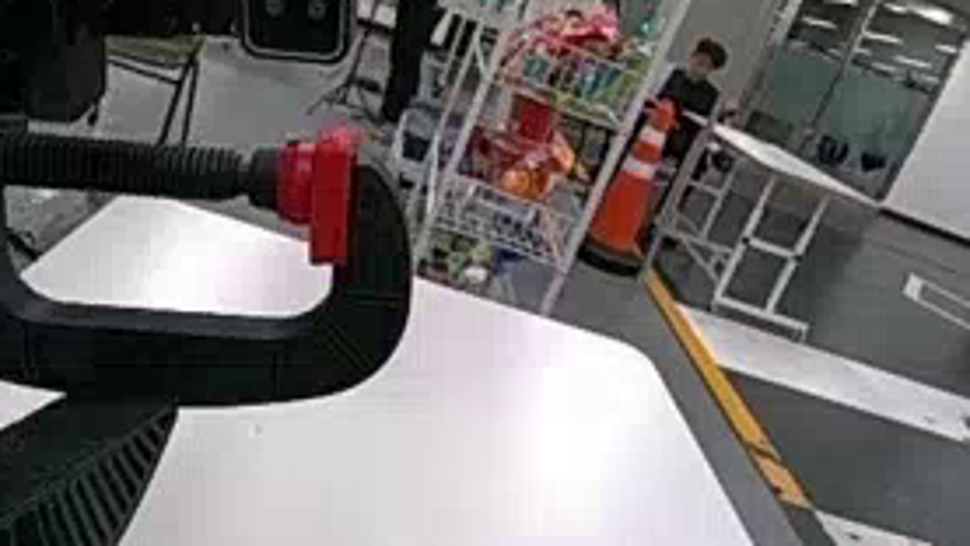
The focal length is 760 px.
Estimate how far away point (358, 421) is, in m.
0.558
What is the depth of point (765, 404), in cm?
265.3
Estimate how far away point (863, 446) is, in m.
2.594
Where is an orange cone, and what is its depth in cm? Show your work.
Position in the image: (611, 246)
Opposite edges: (606, 268), (674, 114)
Apparent size = √((674 - 606)² + (268 - 114)²) = 168 px
True size ≈ 75.2 cm
Depth = focal length · true size / apparent size = 760 · 75.2 / 168 = 340.2 cm
